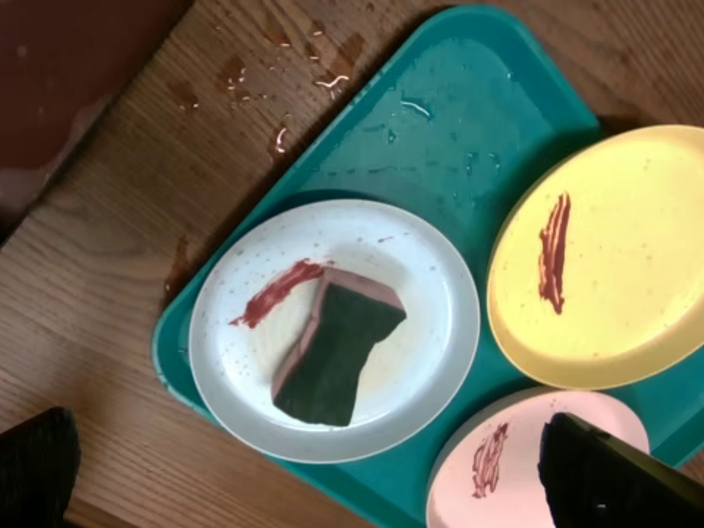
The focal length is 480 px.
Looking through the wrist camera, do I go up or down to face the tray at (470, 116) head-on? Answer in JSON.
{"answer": "up"}
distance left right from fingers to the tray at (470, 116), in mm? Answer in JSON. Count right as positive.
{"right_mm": 97}
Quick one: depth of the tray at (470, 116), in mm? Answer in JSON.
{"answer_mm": 287}
